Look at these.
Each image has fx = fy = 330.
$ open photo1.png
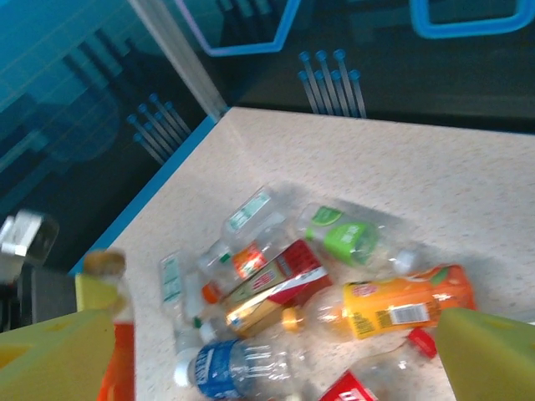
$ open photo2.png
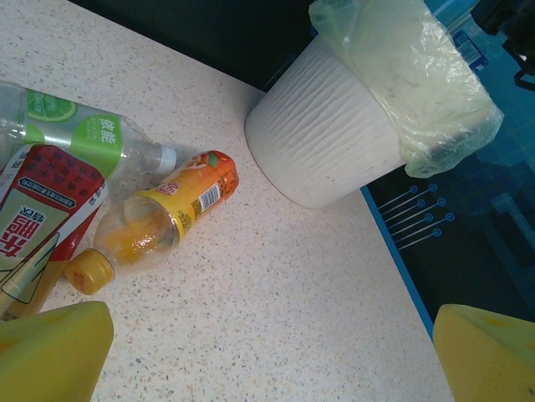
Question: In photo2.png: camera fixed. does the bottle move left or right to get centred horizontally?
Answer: Right.

